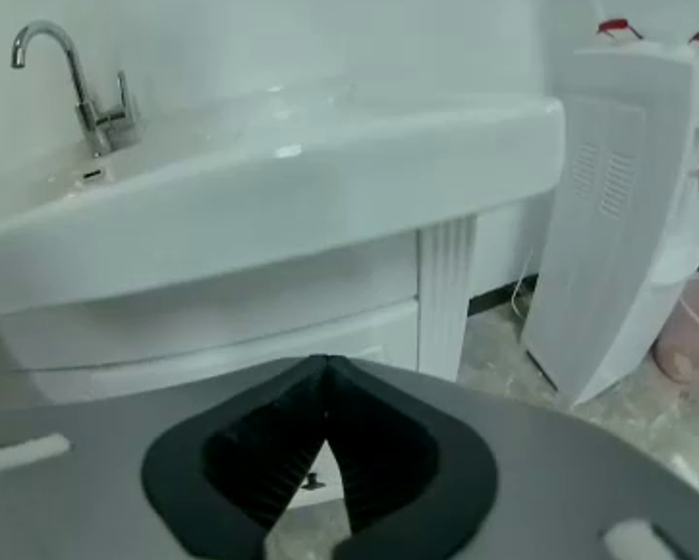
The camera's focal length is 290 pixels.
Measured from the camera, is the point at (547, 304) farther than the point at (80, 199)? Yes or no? yes
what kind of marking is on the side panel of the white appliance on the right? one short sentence It has two sets of slotted vents.
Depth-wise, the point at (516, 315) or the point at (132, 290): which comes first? the point at (132, 290)
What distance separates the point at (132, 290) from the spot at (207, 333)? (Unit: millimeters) 79 mm
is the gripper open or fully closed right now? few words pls Partly open, tips touching
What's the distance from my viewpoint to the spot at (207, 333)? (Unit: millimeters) 197 mm
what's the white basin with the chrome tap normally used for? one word Washing
